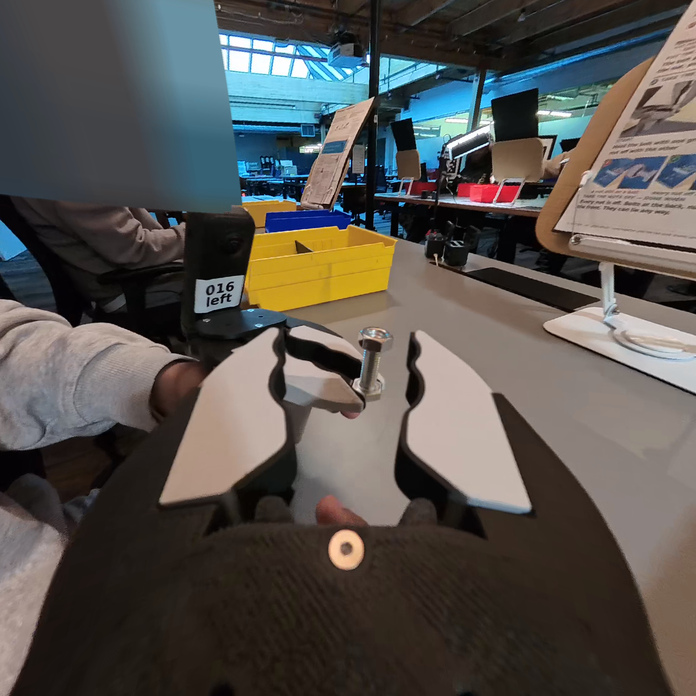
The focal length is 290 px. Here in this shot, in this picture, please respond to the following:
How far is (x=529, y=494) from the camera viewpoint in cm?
6.4

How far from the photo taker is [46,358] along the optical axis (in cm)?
25.7

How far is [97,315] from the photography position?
1.00 metres

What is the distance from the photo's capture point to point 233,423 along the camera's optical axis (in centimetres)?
7.9

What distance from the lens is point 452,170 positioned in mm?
2830

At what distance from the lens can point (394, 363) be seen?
391 mm

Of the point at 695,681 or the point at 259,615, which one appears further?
the point at 695,681

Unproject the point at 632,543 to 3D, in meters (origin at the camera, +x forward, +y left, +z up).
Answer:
(0.200, -0.195, -0.134)

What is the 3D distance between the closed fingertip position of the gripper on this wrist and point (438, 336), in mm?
337

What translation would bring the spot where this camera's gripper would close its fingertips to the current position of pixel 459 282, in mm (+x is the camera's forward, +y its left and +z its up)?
(514, -251, 140)

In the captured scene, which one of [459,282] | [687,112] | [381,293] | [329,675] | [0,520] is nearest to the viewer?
[329,675]

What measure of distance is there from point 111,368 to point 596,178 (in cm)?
58.6

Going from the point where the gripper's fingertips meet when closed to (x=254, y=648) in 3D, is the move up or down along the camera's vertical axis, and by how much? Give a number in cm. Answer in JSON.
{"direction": "down", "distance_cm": 4.8}

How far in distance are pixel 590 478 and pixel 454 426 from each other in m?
0.25

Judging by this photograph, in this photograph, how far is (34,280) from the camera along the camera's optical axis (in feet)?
10.21

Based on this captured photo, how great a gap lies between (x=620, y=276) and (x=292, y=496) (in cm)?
234.9

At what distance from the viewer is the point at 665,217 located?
1.035 feet

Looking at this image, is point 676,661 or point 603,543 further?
point 676,661

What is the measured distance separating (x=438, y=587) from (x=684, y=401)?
1.457 ft

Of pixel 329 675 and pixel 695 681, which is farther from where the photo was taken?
pixel 695 681

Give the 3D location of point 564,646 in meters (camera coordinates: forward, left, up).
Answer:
(0.041, -0.030, -0.042)

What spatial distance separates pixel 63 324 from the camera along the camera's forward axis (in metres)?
0.30

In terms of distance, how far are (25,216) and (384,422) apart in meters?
1.05

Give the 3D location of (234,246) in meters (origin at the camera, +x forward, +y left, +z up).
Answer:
(0.214, 0.083, 0.074)

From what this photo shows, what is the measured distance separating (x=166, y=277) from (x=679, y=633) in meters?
1.16

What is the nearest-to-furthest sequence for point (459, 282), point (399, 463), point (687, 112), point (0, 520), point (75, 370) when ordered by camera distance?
point (399, 463), point (0, 520), point (75, 370), point (687, 112), point (459, 282)

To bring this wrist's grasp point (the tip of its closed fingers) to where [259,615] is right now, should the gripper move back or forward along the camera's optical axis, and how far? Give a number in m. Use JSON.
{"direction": "back", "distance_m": 0.103}
